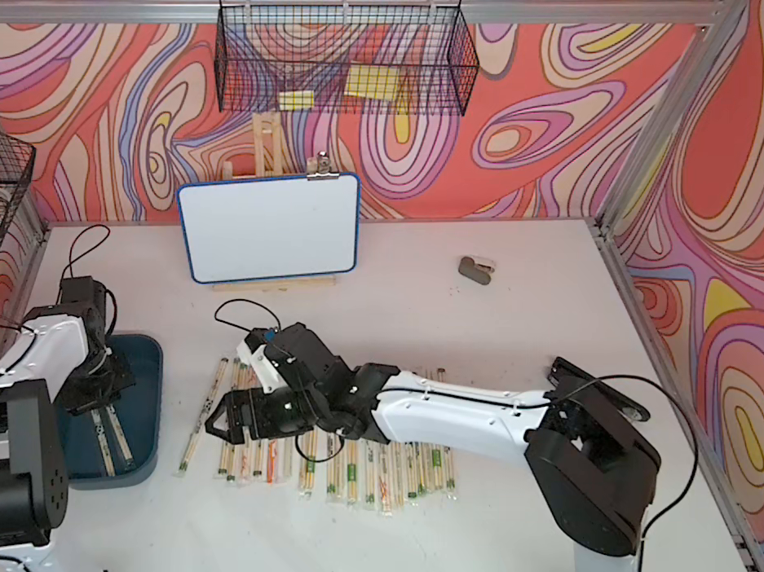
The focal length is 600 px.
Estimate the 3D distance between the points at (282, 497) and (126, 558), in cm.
25.4
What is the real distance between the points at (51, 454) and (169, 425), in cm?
44.6
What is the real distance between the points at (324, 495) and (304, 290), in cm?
37.8
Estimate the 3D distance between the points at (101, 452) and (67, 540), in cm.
33.1
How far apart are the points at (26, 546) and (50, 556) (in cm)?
2.9
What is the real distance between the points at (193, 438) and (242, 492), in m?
0.115
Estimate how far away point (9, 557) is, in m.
0.519
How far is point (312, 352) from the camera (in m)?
0.685
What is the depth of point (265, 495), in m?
0.887
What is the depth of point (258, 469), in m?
0.897
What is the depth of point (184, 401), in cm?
97.1
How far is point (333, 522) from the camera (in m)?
0.853
